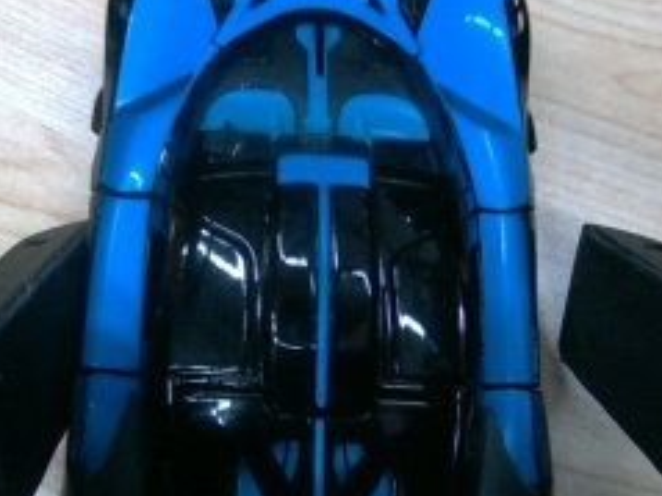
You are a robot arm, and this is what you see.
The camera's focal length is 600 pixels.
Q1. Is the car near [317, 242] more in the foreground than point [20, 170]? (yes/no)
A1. Yes.

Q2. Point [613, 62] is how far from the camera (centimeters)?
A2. 12.5cm.

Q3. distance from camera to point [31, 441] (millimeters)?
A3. 67mm.

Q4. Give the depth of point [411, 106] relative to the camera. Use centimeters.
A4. 8.0cm.

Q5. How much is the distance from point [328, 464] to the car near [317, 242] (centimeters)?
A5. 2.5cm.

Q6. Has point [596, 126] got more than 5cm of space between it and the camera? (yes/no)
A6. Yes.

